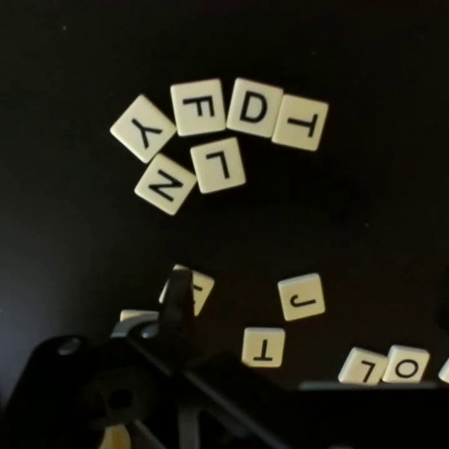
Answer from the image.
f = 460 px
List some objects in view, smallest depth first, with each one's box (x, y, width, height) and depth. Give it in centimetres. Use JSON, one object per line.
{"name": "white letter tile", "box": [170, 79, 56, 58], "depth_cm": 17.6}
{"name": "white letter tile", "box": [110, 95, 66, 68], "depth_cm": 17.7}
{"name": "white letter tile", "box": [227, 78, 57, 60], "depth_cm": 17.8}
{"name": "white letter tile", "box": [272, 95, 57, 56], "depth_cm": 18.1}
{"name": "white letter tile", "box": [191, 137, 55, 56], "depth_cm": 18.5}
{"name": "white letter tile", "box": [135, 154, 61, 62], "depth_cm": 18.5}
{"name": "white letter tile", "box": [278, 273, 47, 48], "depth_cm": 20.6}
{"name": "white letter tile", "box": [338, 347, 50, 38], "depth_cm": 22.0}
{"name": "white letter tile", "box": [382, 345, 48, 38], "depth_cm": 22.1}

